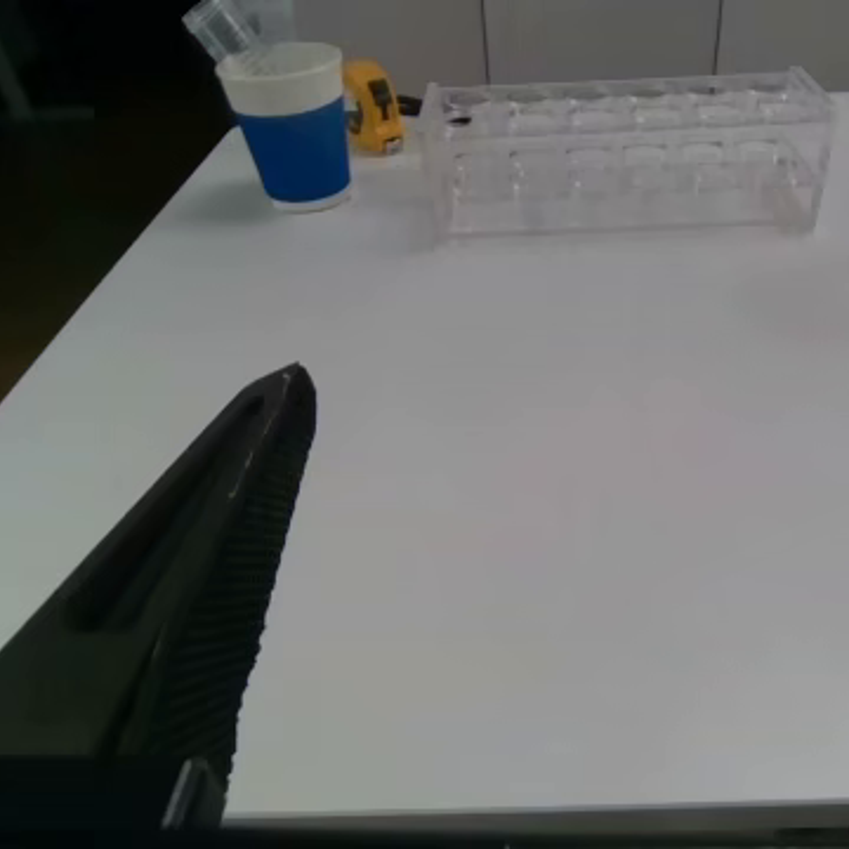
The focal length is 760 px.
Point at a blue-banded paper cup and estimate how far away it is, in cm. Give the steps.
Pixel: (288, 97)
Edges: (278, 46), (289, 210)
Span in pixels = √((289 - 278)² + (210 - 46)²) = 164 px
Physical span ≈ 10.5 cm
Distance from the camera = focal length × physical span / span in pixels = 760 × 10.5 / 164 = 48.7 cm
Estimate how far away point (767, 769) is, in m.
0.216
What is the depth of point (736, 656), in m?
0.245
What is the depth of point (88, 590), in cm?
7.7
